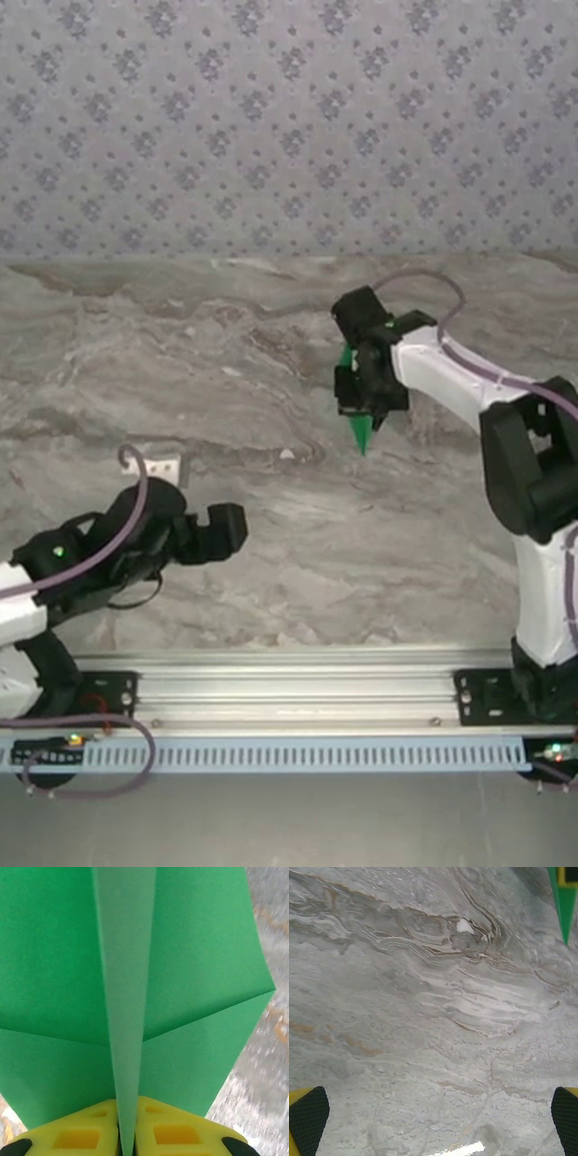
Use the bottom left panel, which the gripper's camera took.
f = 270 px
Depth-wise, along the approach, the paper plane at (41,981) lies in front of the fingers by 0.8 cm.
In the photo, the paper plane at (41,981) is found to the left of the gripper.
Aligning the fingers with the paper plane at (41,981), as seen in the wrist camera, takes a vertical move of 4.5 cm up.
